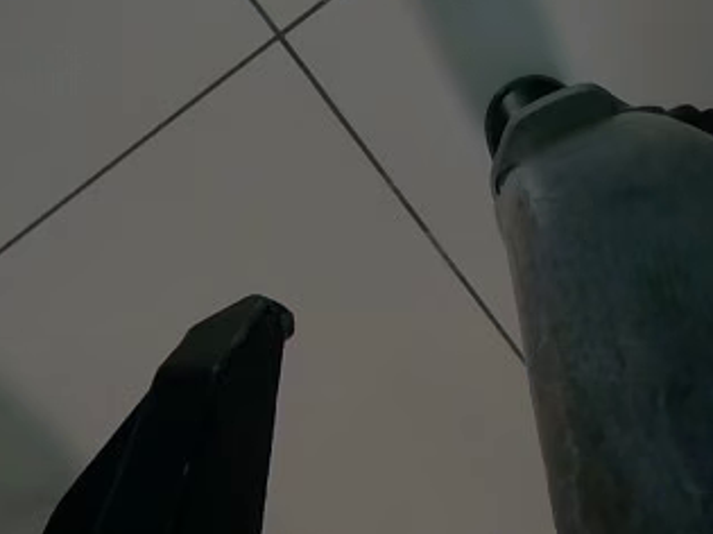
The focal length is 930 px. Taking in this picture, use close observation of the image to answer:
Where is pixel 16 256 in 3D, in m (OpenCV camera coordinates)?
(-0.236, -0.008, 0.664)

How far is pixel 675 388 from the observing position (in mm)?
128

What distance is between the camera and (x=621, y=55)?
0.578m

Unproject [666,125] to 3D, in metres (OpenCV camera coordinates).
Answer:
(0.079, -0.036, 0.229)

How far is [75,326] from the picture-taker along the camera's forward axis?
680 millimetres

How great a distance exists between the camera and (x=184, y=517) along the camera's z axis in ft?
0.260

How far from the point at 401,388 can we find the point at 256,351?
0.578 m

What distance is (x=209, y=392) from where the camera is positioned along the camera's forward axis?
0.087 m

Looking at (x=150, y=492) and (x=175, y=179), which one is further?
(x=175, y=179)

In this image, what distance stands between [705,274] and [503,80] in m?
0.462

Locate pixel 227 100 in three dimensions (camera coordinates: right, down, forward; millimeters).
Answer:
(-84, -110, 610)

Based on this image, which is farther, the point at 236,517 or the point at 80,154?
the point at 80,154

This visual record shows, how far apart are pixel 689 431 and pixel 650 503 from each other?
1.1cm

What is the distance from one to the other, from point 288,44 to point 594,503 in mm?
505

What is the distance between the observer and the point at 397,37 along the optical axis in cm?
58.6

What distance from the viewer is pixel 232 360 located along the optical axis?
0.093 meters

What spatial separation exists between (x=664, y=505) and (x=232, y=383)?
5.9 centimetres

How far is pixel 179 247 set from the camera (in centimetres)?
64.9

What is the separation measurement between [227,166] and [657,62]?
292 mm

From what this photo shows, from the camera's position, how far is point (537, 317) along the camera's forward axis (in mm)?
175
